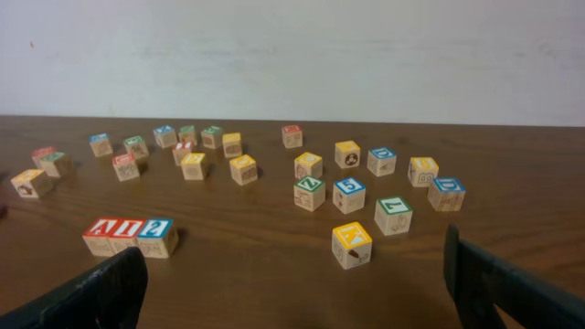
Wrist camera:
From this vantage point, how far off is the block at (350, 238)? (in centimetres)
roughly 29.4 centimetres
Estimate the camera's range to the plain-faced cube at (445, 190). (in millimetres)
roughly 352 millimetres
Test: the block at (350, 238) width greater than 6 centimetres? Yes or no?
no
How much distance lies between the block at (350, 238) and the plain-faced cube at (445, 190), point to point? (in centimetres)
roughly 14.5 centimetres
